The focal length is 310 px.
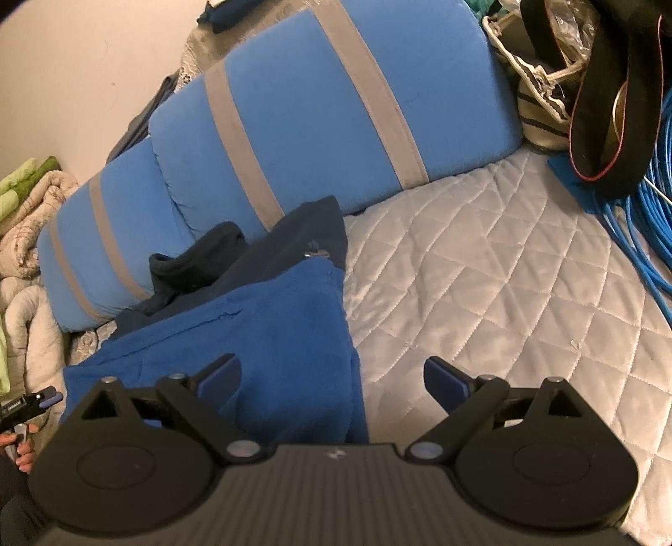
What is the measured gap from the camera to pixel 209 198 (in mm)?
455

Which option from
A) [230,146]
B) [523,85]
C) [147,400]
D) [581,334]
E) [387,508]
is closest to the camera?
[387,508]

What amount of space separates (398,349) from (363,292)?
0.091m

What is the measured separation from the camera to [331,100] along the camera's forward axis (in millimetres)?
355

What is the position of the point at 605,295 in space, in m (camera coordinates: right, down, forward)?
(0.217, 0.005, 0.185)

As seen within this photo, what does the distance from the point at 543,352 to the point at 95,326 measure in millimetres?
914

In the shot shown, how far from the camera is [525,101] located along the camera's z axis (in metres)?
0.308

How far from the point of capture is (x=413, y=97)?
13.19 inches

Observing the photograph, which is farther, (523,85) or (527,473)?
(523,85)

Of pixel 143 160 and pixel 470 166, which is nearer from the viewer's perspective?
pixel 470 166

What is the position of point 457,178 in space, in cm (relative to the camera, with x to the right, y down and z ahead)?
(16.2, -15.1, 38.6)

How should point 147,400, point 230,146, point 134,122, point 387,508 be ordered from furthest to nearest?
point 134,122
point 230,146
point 147,400
point 387,508

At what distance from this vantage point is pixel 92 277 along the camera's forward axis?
1.792 ft

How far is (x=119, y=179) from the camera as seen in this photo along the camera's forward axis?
1.568ft

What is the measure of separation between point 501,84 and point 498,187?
0.486 ft

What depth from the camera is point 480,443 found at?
5.5 cm

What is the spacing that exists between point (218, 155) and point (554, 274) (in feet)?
1.505

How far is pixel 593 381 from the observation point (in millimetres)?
153

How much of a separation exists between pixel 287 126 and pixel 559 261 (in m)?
0.366

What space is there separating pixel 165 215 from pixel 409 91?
1.496 ft

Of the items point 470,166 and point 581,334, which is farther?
point 470,166

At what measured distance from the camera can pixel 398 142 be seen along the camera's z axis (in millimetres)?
370

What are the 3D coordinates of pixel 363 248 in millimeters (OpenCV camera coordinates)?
(29, -48, 370)
